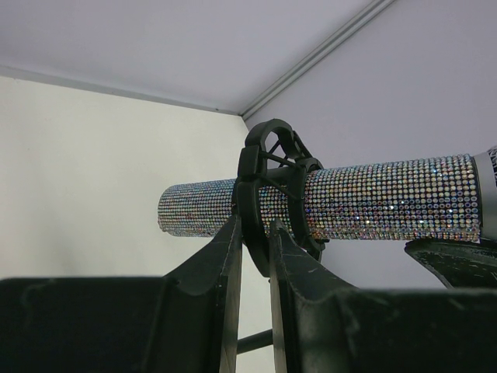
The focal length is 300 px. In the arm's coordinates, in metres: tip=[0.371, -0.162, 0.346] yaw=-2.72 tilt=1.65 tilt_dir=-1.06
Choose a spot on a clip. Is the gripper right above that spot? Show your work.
Clip: pixel (249, 210)
Where the gripper would land: (254, 226)
Gap right in the picture ≈ -0.006 m
Gap up in the picture ≈ 0.004 m
Picture right, in the arm's axes = (cos(yaw), sin(yaw)) = (cos(-2.72), sin(-2.72)) = (-0.912, -0.409)
Picture up, in the arm's axes = (-sin(yaw), cos(yaw)) = (0.409, -0.912)
Move = gap right × picture right + gap up × picture up = -0.006 × (-0.912, -0.409) + 0.004 × (0.409, -0.912) = (0.007, -0.001) m
Target = tip + move = (0.371, -0.162) + (0.007, -0.001) = (0.378, -0.163) m
Length of the move = √(0.007² + (-0.001)²) = 0.007 m
Lined up (within 0.02 m)? 0.007 < 0.02, so yes
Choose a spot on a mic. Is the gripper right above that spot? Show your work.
Mic: pixel (372, 199)
Where the gripper would land: (254, 226)
Gap right in the picture ≈ 0.032 m
Gap up in the picture ≈ 0.006 m
Picture right, in the arm's axes = (cos(yaw), sin(yaw)) = (cos(-2.72), sin(-2.72)) = (-0.912, -0.409)
Picture up, in the arm's axes = (-sin(yaw), cos(yaw)) = (0.409, -0.912)
Move = gap right × picture right + gap up × picture up = 0.032 × (-0.912, -0.409) + 0.006 × (0.409, -0.912) = (-0.027, -0.019) m
Target = tip + move = (0.371, -0.162) + (-0.027, -0.019) = (0.344, -0.181) m
Length of the move = √((-0.027)² + (-0.019)²) = 0.033 m
Lined up (within 0.02 m)? 0.033 ≥ 0.02, so no
